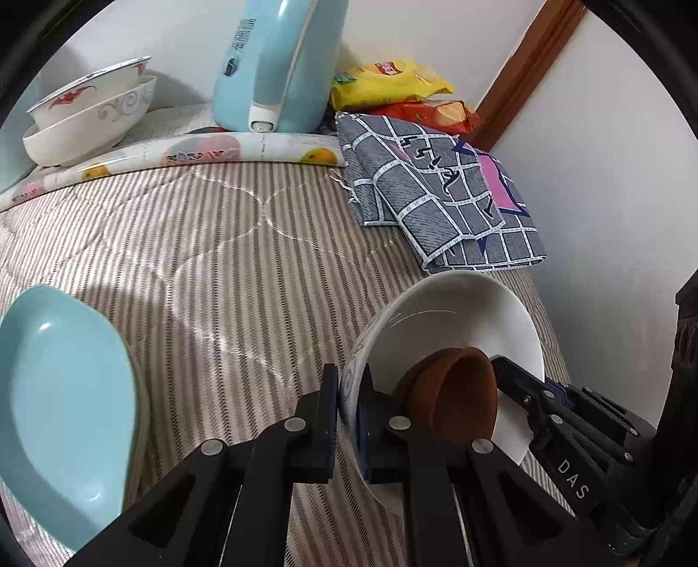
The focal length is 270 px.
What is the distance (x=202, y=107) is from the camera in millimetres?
274

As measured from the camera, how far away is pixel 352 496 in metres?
0.13

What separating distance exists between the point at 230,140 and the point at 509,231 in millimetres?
337

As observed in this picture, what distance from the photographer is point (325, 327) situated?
7.13 inches

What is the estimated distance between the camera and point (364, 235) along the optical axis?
236mm

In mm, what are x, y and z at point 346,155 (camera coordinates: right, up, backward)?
(1, 145, -234)

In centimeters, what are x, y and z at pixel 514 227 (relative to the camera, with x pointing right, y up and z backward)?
(22.0, 9.9, -28.9)

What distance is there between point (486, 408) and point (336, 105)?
36.0 centimetres

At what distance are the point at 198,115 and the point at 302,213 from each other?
24.5cm

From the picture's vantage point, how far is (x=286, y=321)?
17.4 centimetres

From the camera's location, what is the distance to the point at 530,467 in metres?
0.17

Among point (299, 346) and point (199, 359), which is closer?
point (199, 359)

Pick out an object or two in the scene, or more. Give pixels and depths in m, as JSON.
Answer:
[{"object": "bed", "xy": [218, 262], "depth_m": 0.177}]

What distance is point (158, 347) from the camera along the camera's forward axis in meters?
0.14

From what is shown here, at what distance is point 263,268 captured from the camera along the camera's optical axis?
18.7 cm

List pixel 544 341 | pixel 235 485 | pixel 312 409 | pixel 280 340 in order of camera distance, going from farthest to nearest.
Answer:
pixel 544 341 > pixel 280 340 > pixel 312 409 > pixel 235 485

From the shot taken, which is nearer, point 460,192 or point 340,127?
point 340,127

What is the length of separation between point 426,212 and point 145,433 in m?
0.24
